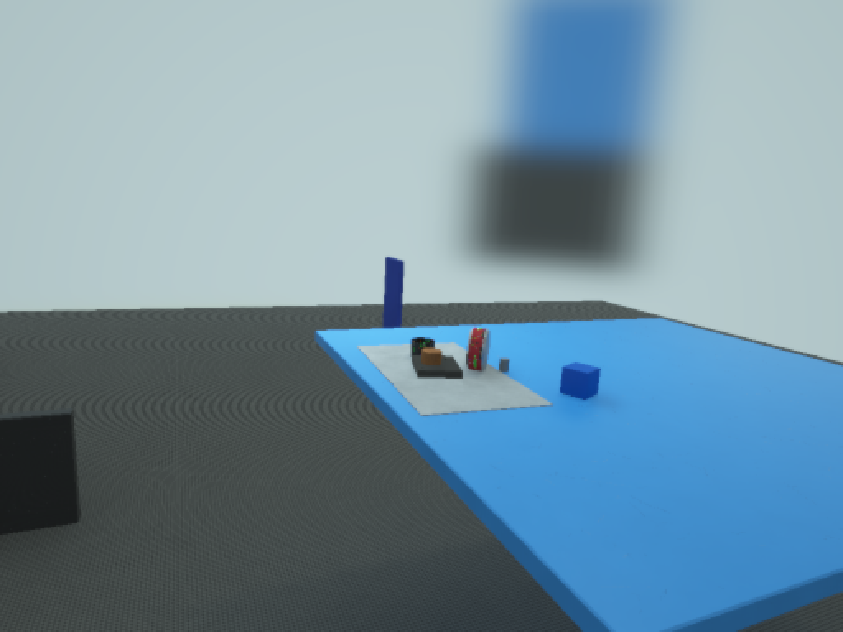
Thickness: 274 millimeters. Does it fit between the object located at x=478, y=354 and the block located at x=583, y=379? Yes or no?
No.
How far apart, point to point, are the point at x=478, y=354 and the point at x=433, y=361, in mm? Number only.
86
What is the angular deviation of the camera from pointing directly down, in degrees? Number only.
79
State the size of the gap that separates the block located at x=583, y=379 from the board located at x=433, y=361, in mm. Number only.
179
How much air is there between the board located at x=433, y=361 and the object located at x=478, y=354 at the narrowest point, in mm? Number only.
15
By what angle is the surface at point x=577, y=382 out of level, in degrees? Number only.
90
